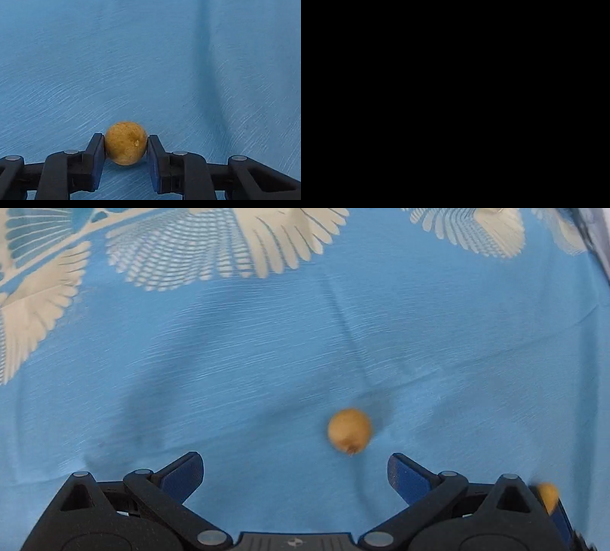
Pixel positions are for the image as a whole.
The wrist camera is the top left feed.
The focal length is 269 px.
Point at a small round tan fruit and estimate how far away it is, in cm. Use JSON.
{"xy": [125, 142], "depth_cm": 12.6}
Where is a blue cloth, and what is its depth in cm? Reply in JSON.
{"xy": [201, 60], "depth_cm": 21.8}
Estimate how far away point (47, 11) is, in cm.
28.7
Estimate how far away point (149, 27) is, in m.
0.262
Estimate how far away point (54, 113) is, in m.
0.178
